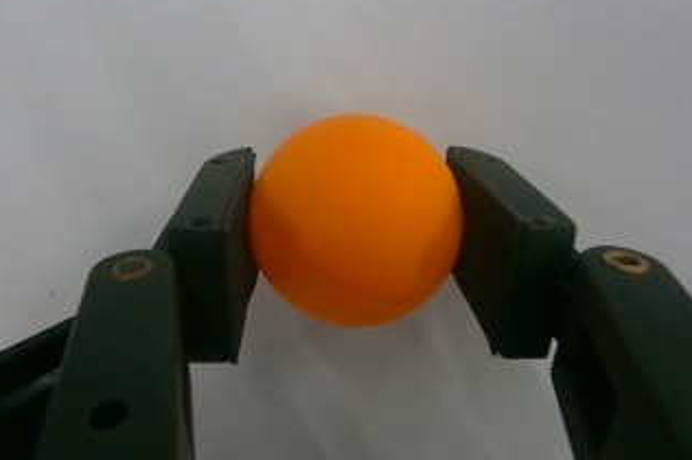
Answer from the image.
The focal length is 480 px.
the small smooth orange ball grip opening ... 4.0 centimeters.
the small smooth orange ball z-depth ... 8.5 centimeters.
